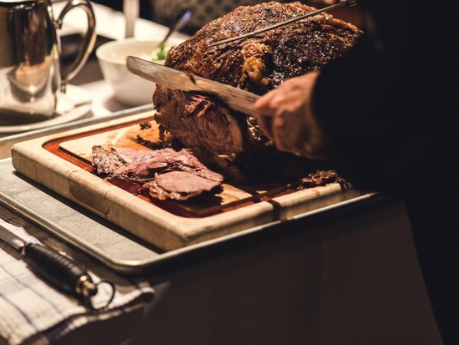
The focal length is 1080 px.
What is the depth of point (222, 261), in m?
1.189
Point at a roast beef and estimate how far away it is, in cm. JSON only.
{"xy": [249, 75], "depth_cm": 133.3}
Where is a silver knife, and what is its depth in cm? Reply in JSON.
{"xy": [192, 84], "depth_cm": 133.7}
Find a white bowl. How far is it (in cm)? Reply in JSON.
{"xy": [120, 73], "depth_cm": 171.7}
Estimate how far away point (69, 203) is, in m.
1.340
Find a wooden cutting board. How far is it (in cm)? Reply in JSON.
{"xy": [147, 211], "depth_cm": 122.5}
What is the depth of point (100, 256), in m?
1.165
